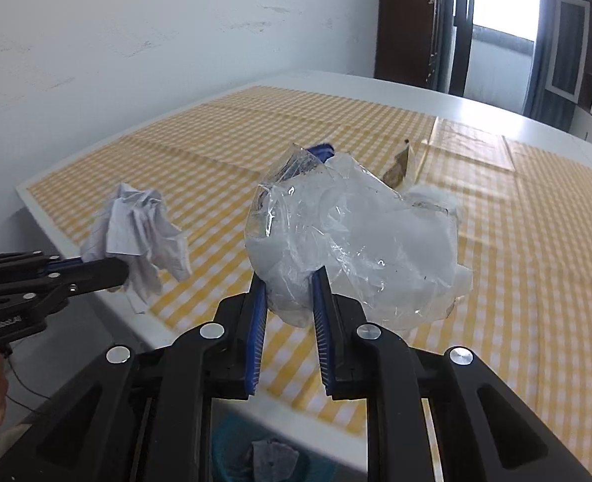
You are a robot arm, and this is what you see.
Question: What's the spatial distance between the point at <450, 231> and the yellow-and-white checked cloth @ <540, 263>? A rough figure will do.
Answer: 28 centimeters.

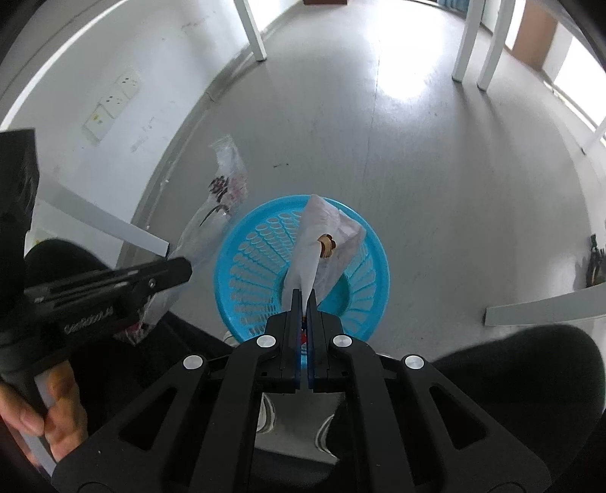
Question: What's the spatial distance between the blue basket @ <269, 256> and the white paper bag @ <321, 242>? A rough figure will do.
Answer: 35 centimeters.

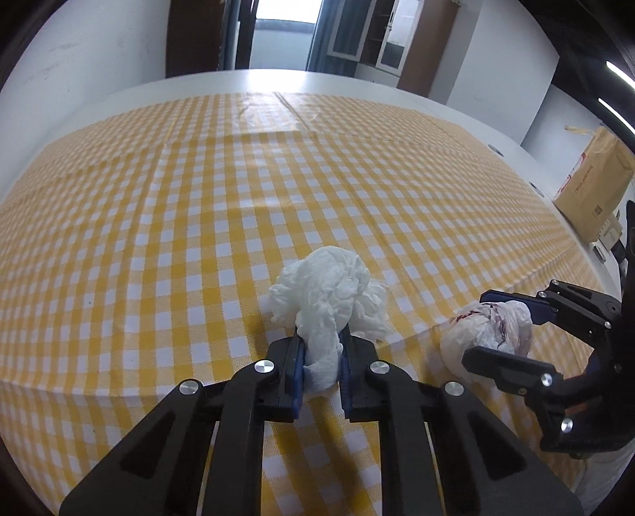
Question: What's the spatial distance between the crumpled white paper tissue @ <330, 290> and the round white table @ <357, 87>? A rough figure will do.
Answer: 71 centimeters.

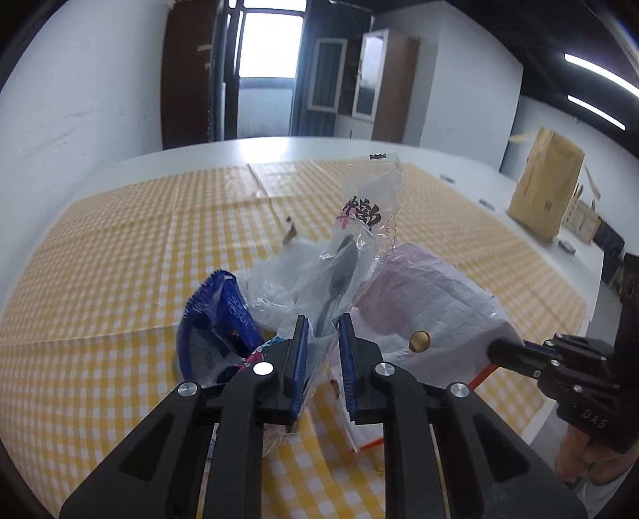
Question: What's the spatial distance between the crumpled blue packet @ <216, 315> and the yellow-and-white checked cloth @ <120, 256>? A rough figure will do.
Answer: 25 centimeters.

